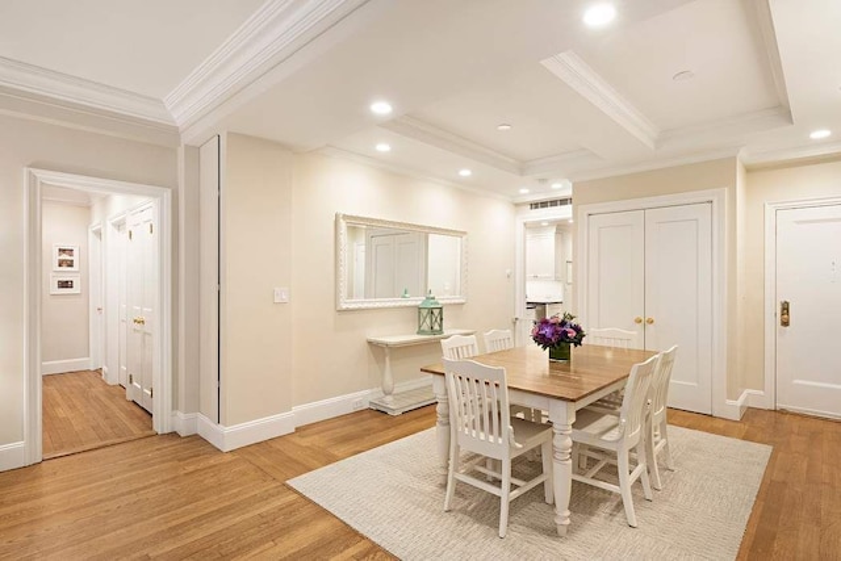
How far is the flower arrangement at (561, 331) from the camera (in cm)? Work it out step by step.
Opposite edges: (530, 335), (584, 330)
Real span ≈ 36.6 cm
Apparent span = √((584 − 530)² + (335 − 330)²) = 54 px
Focal length ≈ 440 px
Distance from the camera = focal length × real span ÷ apparent span = 440 × 36.6 ÷ 54 = 298.2 cm
